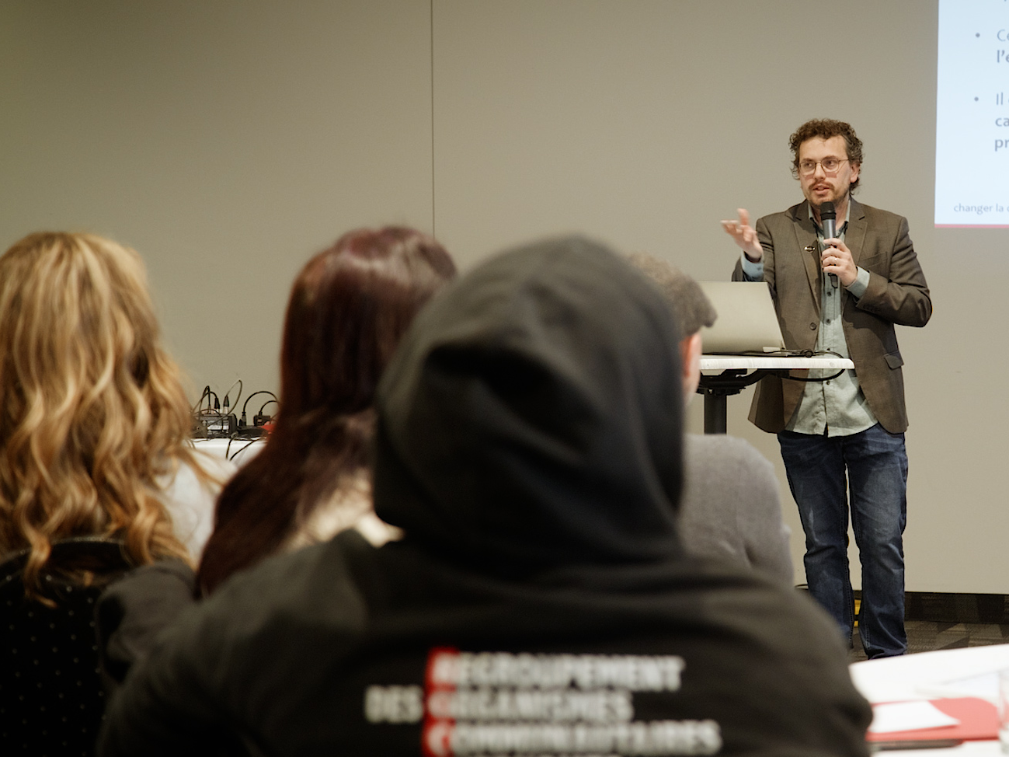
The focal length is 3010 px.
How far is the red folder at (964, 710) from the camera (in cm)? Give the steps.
Opposite edges: (866, 732), (998, 731)
True size ~ 26.9 cm
Size in pixels = sqrt((998 - 866)**2 + (732 - 731)**2) = 132 px
Distance from the camera = focal length * true size / size in pixels = 3010 * 26.9 / 132 = 613.4 cm
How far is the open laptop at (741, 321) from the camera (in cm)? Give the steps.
Opposite edges: (700, 331), (781, 331)
True size ~ 25.0 cm
Size in pixels = 781 - 700 = 81 px
Distance from the camera = focal length * true size / size in pixels = 3010 * 25.0 / 81 = 929.0 cm
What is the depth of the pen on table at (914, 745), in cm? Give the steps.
Opposite edges: (868, 747), (962, 741)
True size ~ 18.0 cm
Size in pixels = sqrt((962 - 868)**2 + (747 - 741)**2) = 94 px
Distance from the camera = focal length * true size / size in pixels = 3010 * 18.0 / 94 = 576.4 cm
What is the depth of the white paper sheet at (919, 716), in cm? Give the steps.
Opposite edges: (868, 729), (959, 722)
True size ~ 18.9 cm
Size in pixels = sqrt((959 - 868)**2 + (729 - 722)**2) = 91 px
Distance from the camera = focal length * true size / size in pixels = 3010 * 18.9 / 91 = 625.2 cm
